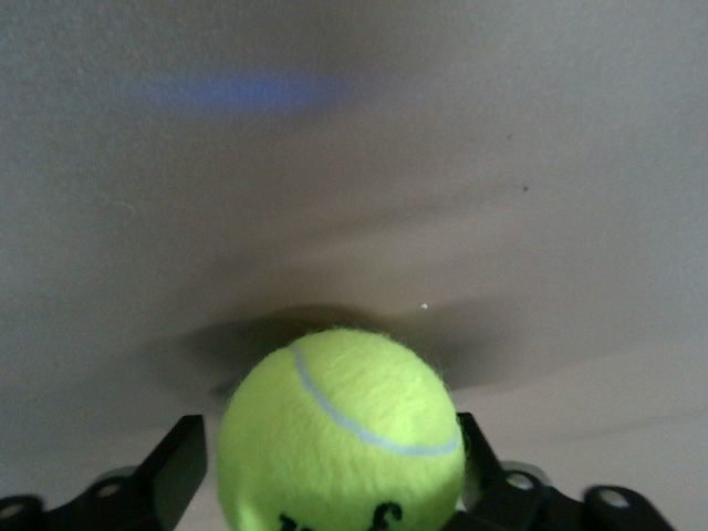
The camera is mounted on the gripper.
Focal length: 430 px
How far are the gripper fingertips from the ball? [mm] 72 mm.
